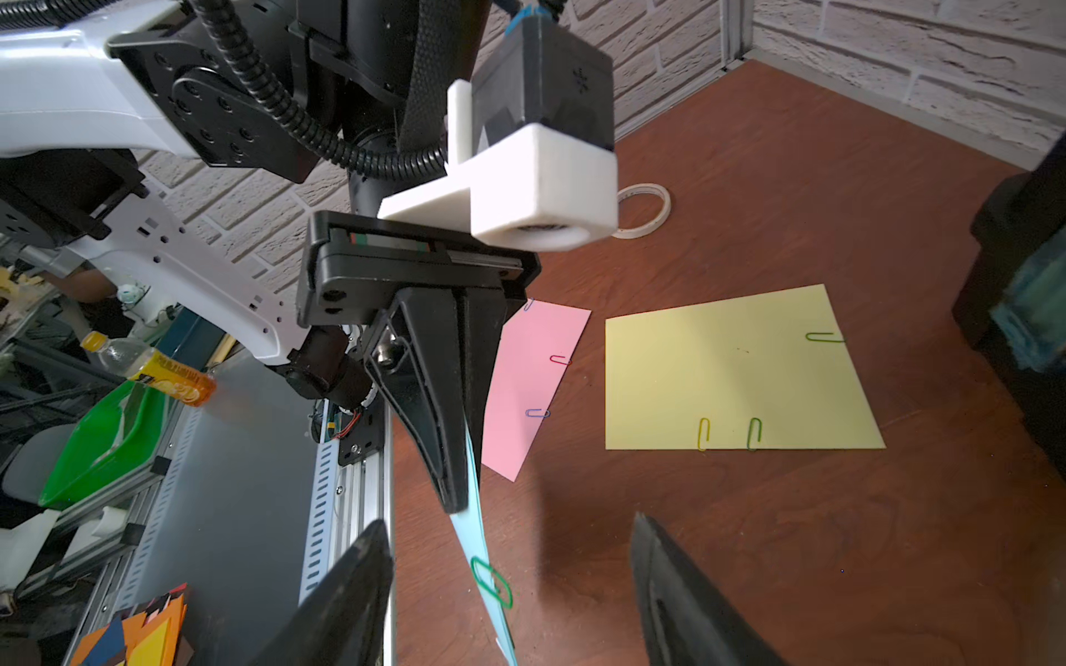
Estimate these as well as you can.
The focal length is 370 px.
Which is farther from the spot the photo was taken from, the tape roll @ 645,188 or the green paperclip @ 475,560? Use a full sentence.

Comparing the tape roll @ 645,188 with the green paperclip @ 475,560, the object at greater depth is the tape roll.

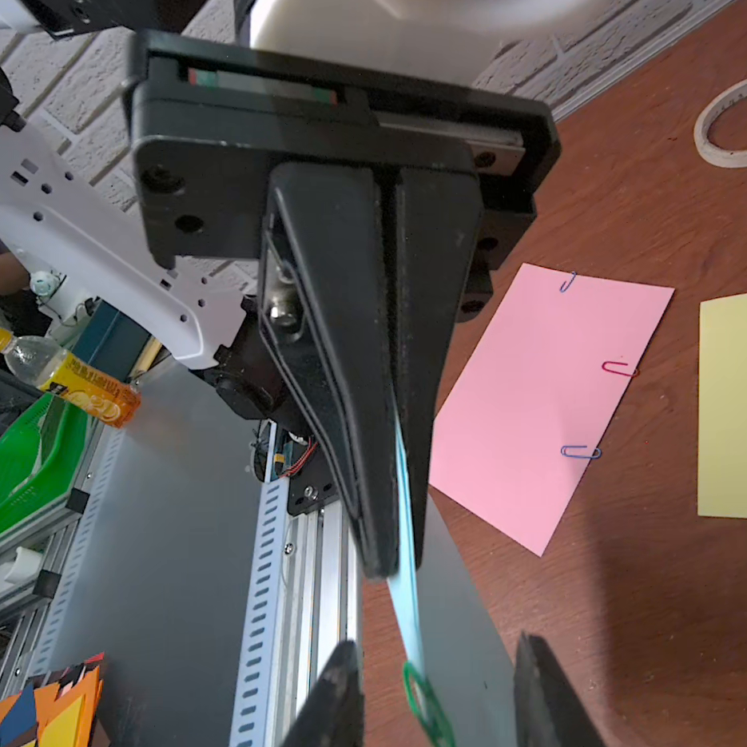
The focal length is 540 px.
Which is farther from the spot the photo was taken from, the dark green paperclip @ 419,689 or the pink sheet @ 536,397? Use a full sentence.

Comparing the dark green paperclip @ 419,689 with the pink sheet @ 536,397, the object at greater depth is the pink sheet.

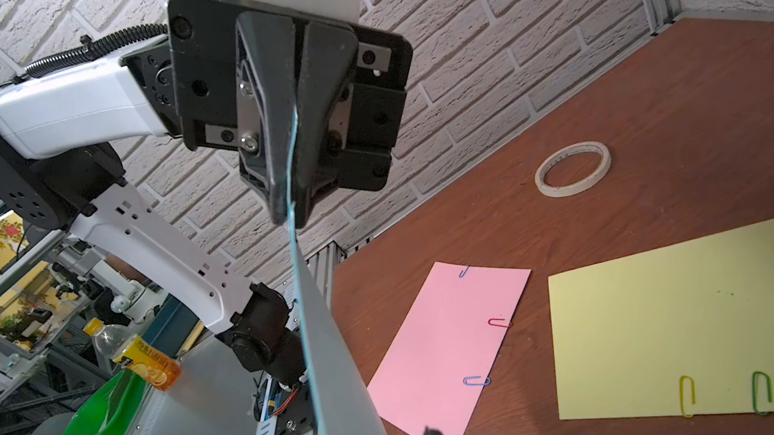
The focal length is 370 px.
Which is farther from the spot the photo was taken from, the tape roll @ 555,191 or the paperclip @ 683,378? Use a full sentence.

Comparing the tape roll @ 555,191 with the paperclip @ 683,378, the object at greater depth is the tape roll.

